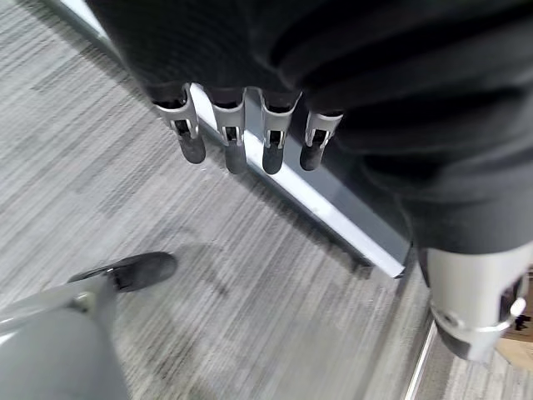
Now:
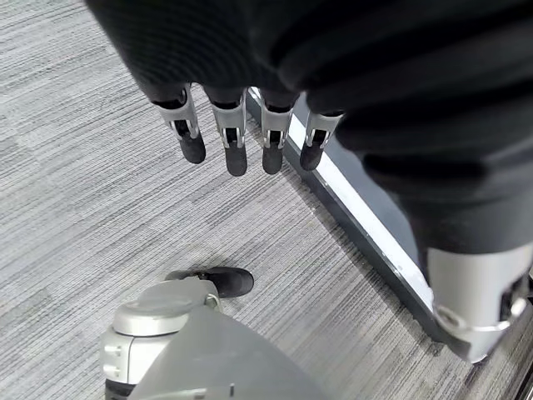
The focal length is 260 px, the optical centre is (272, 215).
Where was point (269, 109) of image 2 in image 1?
on the gripper
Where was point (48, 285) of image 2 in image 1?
out of view
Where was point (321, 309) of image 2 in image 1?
[254, 268]
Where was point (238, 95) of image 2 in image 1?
on the gripper
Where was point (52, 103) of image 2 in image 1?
out of view
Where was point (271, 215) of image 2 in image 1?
[181, 188]
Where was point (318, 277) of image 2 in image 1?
[246, 239]
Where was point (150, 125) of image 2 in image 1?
[1, 116]
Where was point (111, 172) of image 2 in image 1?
out of view
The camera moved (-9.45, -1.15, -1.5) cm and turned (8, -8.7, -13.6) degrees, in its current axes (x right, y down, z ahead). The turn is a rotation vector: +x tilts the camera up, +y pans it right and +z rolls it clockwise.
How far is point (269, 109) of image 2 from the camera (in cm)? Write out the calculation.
In image 1: it moves with the camera, so can't triangulate
Estimated depth ≈ 14.1 cm
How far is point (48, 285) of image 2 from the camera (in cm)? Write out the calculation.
In image 1: out of view, so can't triangulate
Estimated depth ≈ 46.1 cm
